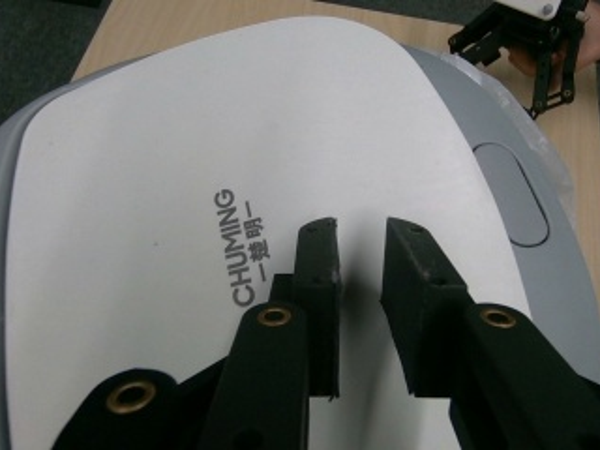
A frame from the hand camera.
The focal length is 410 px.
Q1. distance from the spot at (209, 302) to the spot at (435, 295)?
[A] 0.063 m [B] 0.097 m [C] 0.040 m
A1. [A] 0.063 m

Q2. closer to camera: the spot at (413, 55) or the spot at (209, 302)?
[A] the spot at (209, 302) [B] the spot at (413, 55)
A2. [A] the spot at (209, 302)

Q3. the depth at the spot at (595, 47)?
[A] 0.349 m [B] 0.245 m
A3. [A] 0.349 m

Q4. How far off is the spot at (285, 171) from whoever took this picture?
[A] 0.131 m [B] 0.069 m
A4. [A] 0.131 m

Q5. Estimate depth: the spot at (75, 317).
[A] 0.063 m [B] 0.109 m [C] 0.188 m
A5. [B] 0.109 m

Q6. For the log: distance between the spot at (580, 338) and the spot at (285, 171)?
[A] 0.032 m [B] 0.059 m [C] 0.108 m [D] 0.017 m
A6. [C] 0.108 m

